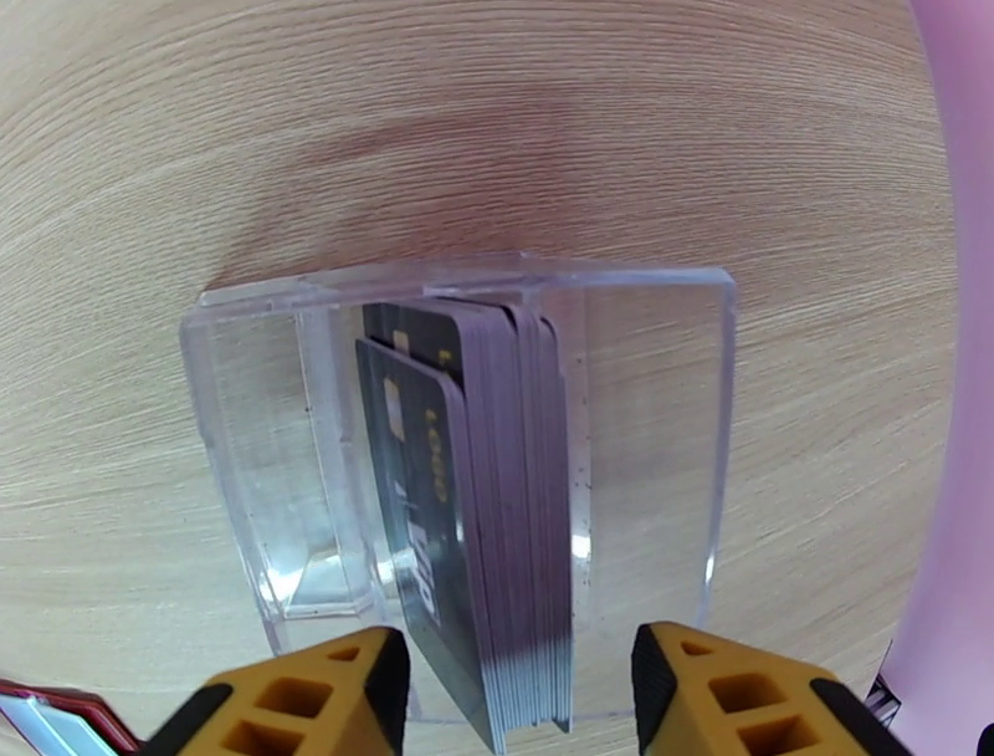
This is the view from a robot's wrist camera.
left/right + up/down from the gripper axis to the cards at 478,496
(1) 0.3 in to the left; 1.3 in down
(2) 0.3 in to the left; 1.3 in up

(2)

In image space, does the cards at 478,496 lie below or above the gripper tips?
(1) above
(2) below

(1)

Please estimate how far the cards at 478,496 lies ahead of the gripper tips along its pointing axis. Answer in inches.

0.2 in

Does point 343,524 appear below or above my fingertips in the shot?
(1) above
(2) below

(1)

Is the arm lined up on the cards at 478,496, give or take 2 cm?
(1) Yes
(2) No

(2)

